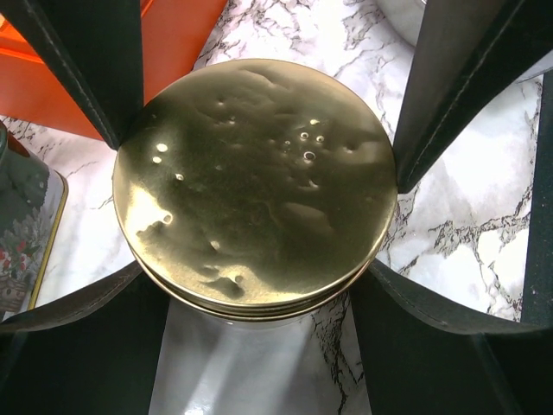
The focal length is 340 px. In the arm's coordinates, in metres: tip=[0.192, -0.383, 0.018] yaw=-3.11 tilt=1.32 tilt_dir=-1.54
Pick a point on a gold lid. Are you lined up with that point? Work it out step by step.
Gold lid: at (256, 190)
Spot straight below the gripper: (264, 254)
Error right in the picture ≈ 0.000 m
Error up in the picture ≈ -0.003 m
Picture right, in the arm's axes = (cos(yaw), sin(yaw)) = (cos(-3.11), sin(-3.11)) = (-1.000, -0.032)
Picture up, in the arm's axes = (-sin(yaw), cos(yaw)) = (0.032, -1.000)
Move = error right · picture right + error up · picture up = 0.000 · (-1.000, -0.032) + (-0.003) · (0.032, -1.000) = (0.000, 0.003) m
Goal = tip + move = (0.192, -0.383) + (0.000, 0.003) = (0.192, -0.380) m
Length of the move = √(0.000² + 0.003²) = 0.003 m
Lined up (within 0.02 m)? 0.003 < 0.02, so yes
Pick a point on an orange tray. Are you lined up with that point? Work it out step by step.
Orange tray: at (177, 26)
Spot straight below the gripper: (264, 254)
Error right in the picture ≈ -0.045 m
Error up in the picture ≈ 0.113 m
Picture right, in the arm's axes = (cos(yaw), sin(yaw)) = (cos(-3.11), sin(-3.11)) = (-1.000, -0.032)
Picture up, in the arm's axes = (-sin(yaw), cos(yaw)) = (0.032, -1.000)
Move = error right · picture right + error up · picture up = -0.045 · (-1.000, -0.032) + 0.113 · (0.032, -1.000) = (0.049, -0.112) m
Goal = tip + move = (0.192, -0.383) + (0.049, -0.112) = (0.241, -0.495) m
Length of the move = √(0.049² + (-0.112)²) = 0.122 m
Lined up (within 0.02 m)? 0.122 ≥ 0.02, so no
